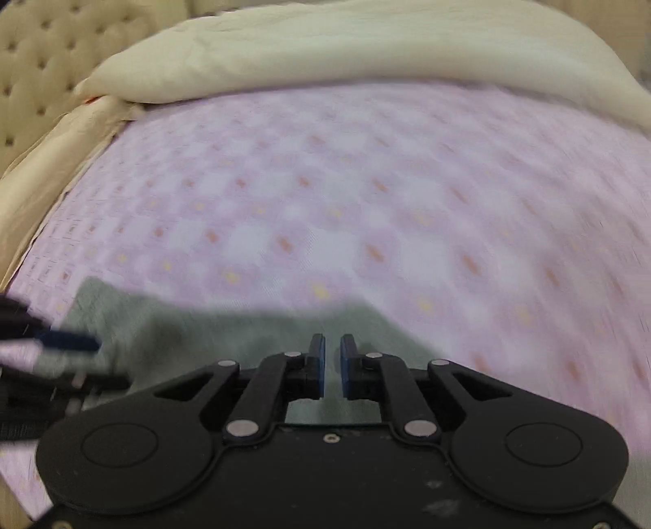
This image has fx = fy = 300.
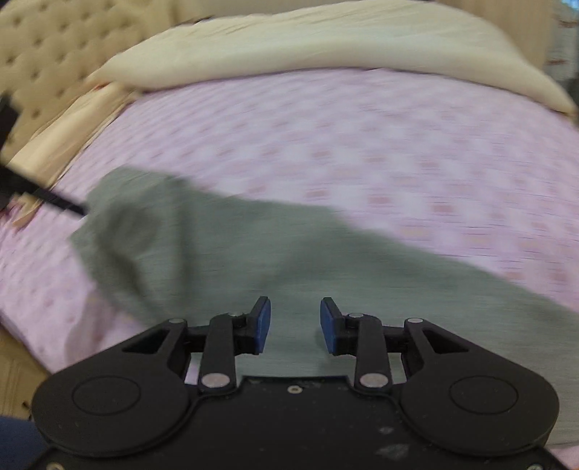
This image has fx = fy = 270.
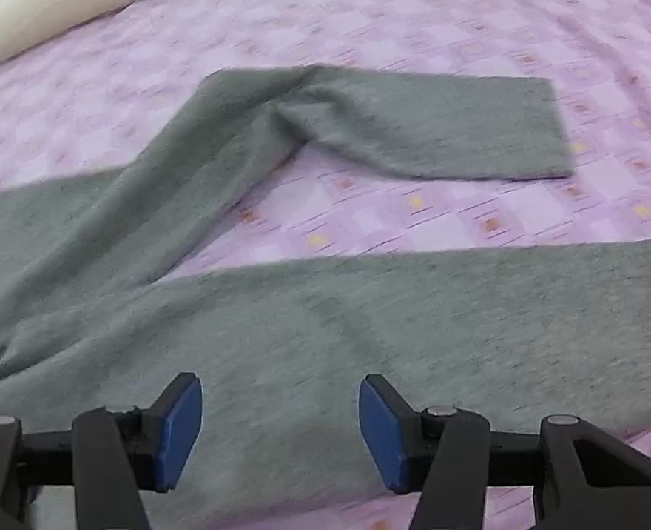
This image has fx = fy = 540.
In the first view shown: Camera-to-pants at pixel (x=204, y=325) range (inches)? Roughly 8.5 inches.
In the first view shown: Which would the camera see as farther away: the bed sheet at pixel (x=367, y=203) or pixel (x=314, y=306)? That would be the bed sheet at pixel (x=367, y=203).
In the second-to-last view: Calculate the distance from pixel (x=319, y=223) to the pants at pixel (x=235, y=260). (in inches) They're about 3.9 inches apart.
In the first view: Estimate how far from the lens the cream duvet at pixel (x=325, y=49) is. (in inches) 18.1 inches, roughly.
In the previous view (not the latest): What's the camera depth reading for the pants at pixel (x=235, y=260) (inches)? The depth is 11.0 inches.
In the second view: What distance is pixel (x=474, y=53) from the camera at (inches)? Roughly 20.1 inches from the viewpoint.
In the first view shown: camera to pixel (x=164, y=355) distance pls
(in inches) About 7.9 inches from the camera.
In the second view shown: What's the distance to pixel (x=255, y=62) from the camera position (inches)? Somewhere near 25.4 inches.
